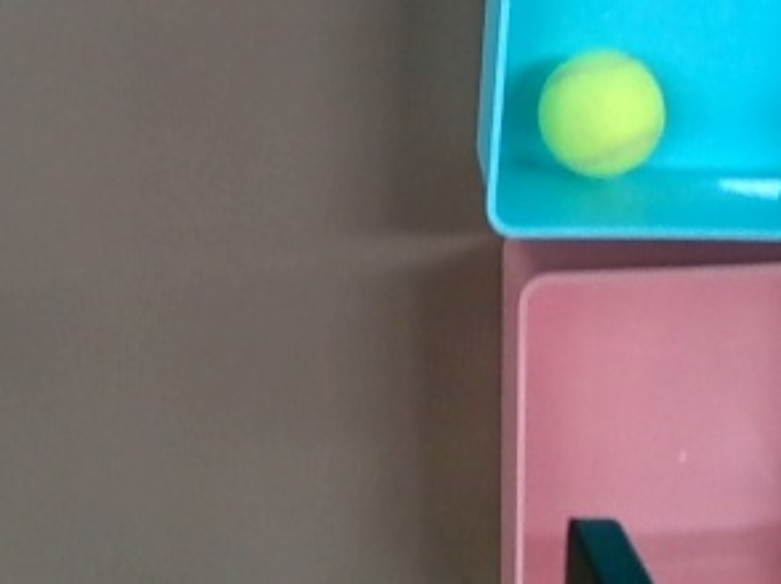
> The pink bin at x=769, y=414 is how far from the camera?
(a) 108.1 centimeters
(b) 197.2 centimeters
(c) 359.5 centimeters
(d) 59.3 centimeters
d
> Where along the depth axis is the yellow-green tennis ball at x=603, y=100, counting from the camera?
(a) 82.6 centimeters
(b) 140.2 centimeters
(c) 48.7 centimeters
c
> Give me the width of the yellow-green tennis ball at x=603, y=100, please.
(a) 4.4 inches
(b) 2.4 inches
b
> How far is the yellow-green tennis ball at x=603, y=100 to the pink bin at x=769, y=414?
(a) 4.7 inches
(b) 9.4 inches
b
